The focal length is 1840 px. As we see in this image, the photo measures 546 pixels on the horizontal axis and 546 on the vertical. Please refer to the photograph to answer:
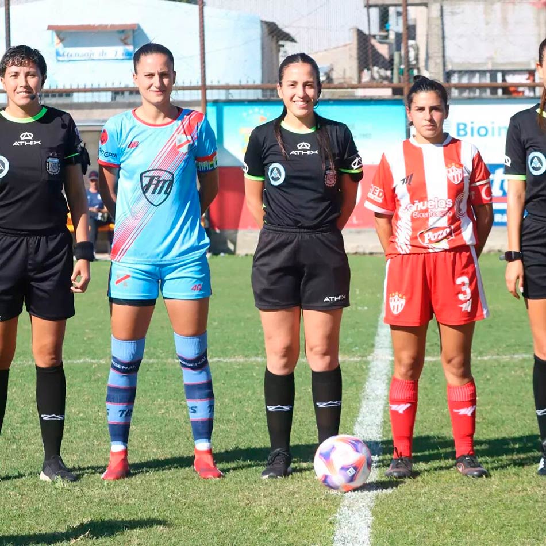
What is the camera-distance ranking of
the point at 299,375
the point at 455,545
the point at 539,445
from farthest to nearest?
the point at 299,375, the point at 539,445, the point at 455,545

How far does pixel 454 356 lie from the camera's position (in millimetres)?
9289

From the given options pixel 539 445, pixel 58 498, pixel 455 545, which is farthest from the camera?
pixel 539 445

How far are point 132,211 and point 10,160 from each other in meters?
0.74

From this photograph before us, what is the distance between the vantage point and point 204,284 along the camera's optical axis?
932cm

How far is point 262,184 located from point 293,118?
401mm

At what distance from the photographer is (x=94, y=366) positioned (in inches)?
596

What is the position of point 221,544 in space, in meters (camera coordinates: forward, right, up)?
(7.29, -0.20, -1.08)

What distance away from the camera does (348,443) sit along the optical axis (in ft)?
28.5

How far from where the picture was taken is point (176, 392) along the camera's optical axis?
43.7 ft

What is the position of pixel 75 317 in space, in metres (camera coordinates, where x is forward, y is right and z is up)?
(20.67, -2.22, -0.50)

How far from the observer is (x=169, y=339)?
1773 centimetres

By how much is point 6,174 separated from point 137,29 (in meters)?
34.4

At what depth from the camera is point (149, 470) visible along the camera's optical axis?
9.52 metres

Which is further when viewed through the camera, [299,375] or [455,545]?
[299,375]

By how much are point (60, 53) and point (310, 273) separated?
32.9 meters

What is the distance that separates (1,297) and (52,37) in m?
33.6

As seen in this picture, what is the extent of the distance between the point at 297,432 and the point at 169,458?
129 centimetres

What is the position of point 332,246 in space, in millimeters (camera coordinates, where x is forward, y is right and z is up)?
(9250, 299, 134)

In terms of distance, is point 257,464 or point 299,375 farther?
point 299,375

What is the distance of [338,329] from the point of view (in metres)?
9.45

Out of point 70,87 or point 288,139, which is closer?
point 288,139

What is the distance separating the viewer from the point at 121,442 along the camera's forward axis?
9.38 metres
